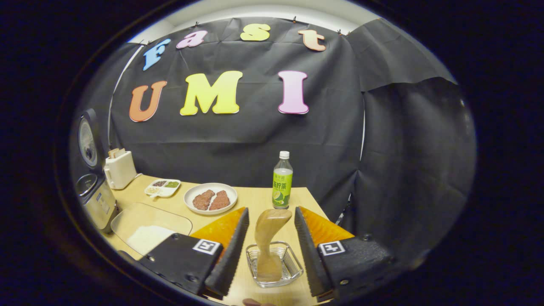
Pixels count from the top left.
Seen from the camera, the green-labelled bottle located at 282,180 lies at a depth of 41.7 cm.
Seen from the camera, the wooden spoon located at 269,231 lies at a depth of 11.3 cm.
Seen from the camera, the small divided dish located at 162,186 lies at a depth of 46.0 cm.
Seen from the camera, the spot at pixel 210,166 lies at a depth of 72.3 cm.
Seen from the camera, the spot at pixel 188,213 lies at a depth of 35.1 cm.
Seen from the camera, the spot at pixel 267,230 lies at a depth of 11.2 cm.
